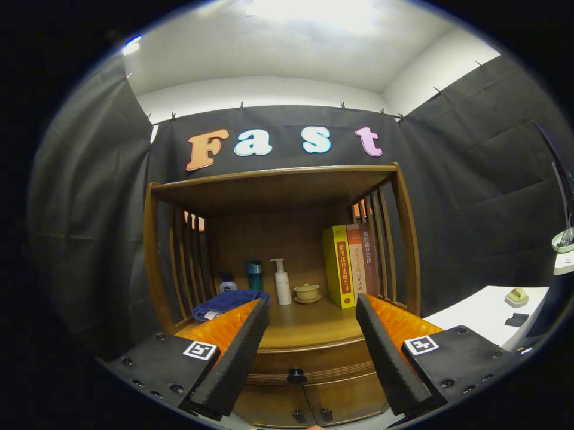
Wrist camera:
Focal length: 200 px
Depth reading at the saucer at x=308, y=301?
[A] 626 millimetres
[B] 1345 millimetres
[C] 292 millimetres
[A] 626 millimetres
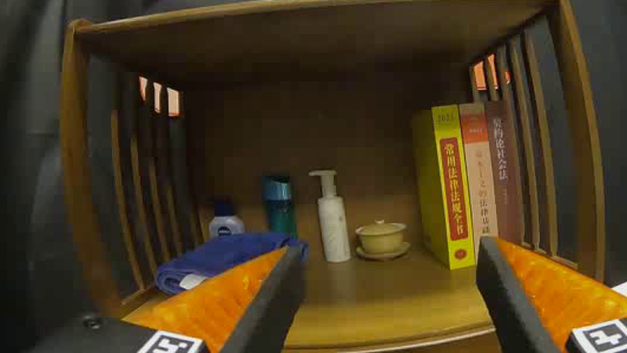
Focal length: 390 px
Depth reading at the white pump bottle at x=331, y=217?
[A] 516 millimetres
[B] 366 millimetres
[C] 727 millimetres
[C] 727 millimetres
